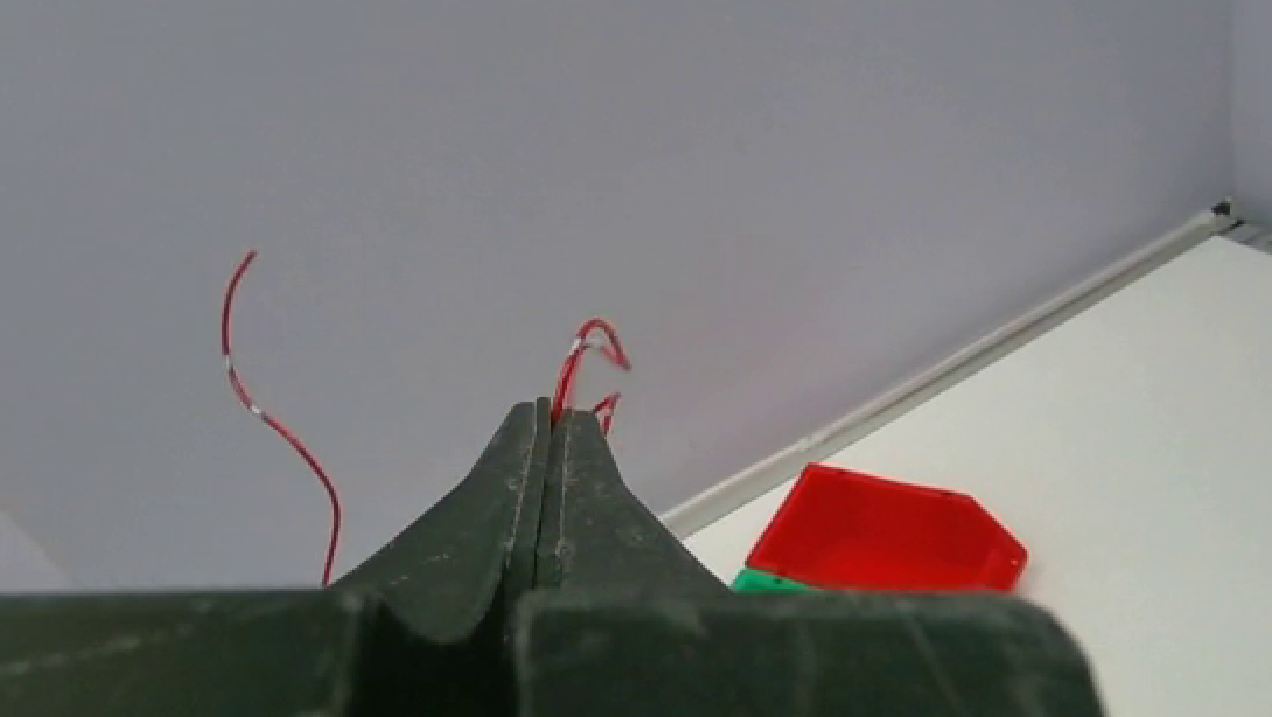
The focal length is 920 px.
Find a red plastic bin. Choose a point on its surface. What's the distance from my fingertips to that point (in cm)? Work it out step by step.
Where the fingertips would meet: pixel (556, 421), depth ~ 14.9 cm
Red plastic bin: pixel (848, 528), depth ~ 78.8 cm
Ahead = object depth - fingertip depth = 78.8 - 14.9 = 63.9 cm
Right of the fingertips ~ 22.7 cm
Down from the fingertips ~ 16.3 cm
Total distance = sqrt(ahead**2 + right**2 + down**2) = sqrt(63.9**2 + 22.7**2 + 16.3**2) = 69.7 cm
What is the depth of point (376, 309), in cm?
72.2
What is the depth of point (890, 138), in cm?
81.5
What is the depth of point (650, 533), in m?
0.09
